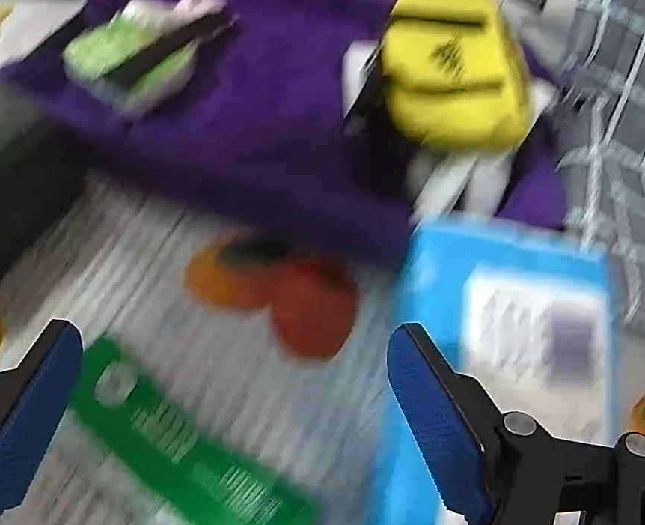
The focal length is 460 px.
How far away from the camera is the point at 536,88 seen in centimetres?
21.8

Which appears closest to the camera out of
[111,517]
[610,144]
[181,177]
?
[111,517]

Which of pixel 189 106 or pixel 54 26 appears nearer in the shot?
pixel 189 106

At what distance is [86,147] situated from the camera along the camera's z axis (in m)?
0.214

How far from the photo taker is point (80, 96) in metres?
0.260

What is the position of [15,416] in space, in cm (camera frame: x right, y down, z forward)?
(-5.4, 3.1, 6.8)

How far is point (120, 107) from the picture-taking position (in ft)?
0.803

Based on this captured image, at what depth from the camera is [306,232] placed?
21.5 cm

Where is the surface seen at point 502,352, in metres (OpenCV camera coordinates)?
(0.063, 0.032, 0.149)

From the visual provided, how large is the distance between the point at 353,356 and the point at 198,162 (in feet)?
0.373

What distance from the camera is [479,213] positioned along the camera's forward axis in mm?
227

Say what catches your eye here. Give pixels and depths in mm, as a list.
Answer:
- blue box (487,369): 146 mm
- green packet (195,466): 173 mm

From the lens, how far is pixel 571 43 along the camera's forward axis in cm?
23.9

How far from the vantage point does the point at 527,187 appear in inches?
9.01

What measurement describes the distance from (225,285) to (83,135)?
0.355ft

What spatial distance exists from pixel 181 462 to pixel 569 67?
11.89 inches

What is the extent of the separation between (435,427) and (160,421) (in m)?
0.131

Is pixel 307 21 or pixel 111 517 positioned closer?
pixel 111 517
